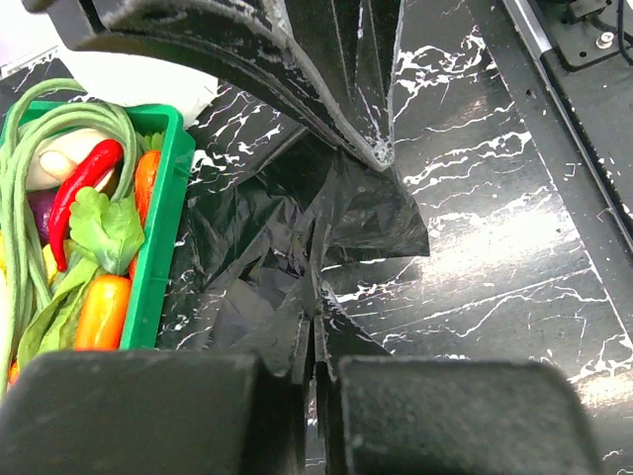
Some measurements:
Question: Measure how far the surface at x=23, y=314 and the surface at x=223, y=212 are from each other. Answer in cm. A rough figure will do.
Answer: 24

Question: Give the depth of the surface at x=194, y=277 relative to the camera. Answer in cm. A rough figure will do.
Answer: 44

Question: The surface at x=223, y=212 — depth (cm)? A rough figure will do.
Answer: 44

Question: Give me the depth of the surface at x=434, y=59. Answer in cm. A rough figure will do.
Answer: 41

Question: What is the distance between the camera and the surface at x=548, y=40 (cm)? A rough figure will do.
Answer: 39

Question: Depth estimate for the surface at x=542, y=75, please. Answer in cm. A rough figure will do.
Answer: 39

